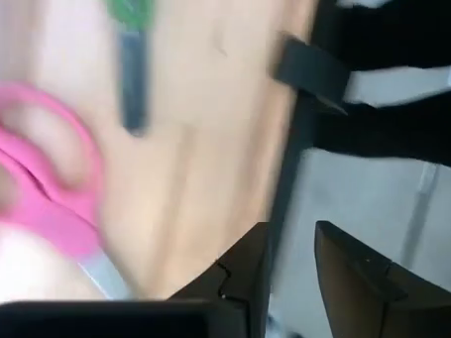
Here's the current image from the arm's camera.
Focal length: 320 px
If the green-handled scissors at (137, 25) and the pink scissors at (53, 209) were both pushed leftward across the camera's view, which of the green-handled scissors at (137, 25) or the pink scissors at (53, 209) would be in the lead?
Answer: the pink scissors
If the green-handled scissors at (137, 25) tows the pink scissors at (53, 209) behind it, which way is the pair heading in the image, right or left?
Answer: right
